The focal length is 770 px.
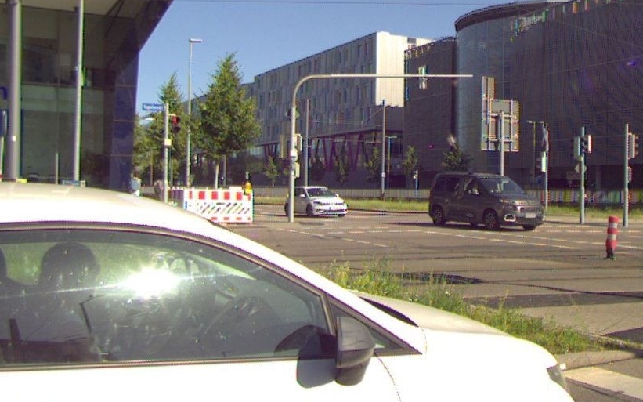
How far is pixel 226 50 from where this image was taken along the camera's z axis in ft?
120

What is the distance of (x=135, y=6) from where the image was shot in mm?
27726

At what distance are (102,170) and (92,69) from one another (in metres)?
6.10

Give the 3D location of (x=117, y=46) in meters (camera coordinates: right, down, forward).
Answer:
(-8.20, -6.00, 31.44)

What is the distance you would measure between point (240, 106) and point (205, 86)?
70.9 inches

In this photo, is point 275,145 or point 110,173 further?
point 110,173

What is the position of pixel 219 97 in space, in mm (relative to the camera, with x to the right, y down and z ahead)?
(-4718, -4687, 36329)

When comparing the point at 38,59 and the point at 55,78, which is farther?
the point at 38,59

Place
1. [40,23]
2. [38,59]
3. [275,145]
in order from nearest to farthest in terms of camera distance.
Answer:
[275,145]
[40,23]
[38,59]

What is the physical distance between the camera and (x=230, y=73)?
36798 mm

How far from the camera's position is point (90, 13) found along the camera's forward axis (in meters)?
34.1

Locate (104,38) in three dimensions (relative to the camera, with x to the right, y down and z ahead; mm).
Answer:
(-9453, -6876, 34202)

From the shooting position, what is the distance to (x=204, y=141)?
117 ft

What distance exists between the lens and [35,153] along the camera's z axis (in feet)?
123

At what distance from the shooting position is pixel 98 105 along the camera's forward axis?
34551 mm

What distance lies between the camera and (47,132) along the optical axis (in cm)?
3779

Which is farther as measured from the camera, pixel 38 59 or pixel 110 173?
pixel 38 59

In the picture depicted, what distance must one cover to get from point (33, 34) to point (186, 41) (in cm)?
748

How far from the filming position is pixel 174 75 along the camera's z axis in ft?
149

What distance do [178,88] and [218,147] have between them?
9996 mm

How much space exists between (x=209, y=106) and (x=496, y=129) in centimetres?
1319

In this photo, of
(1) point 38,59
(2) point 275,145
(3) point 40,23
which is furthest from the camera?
(1) point 38,59

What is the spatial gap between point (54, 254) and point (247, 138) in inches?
1328
